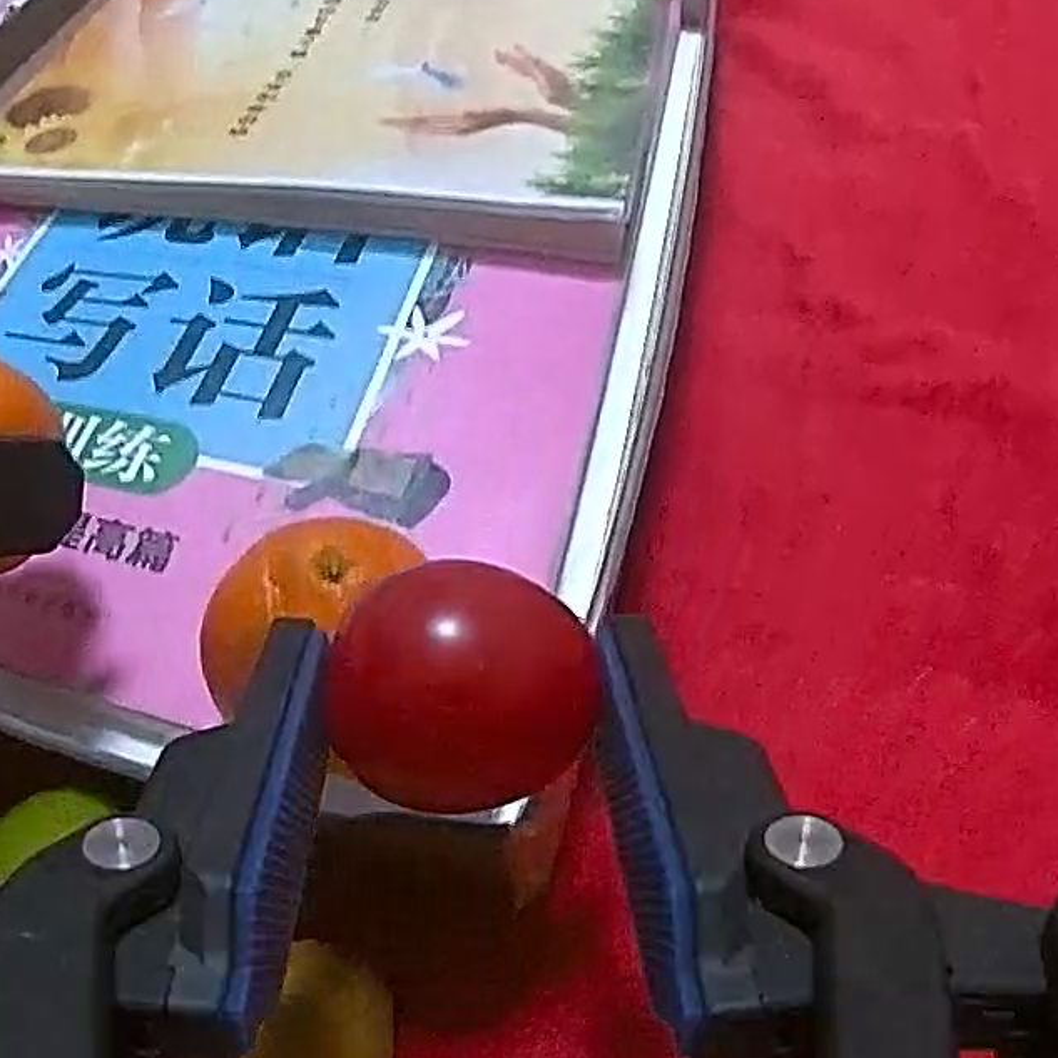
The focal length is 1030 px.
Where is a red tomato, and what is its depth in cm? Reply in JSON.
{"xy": [463, 679], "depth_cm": 10.3}
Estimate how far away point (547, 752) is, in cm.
10.5
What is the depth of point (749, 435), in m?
0.202
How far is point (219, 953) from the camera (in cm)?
6.9
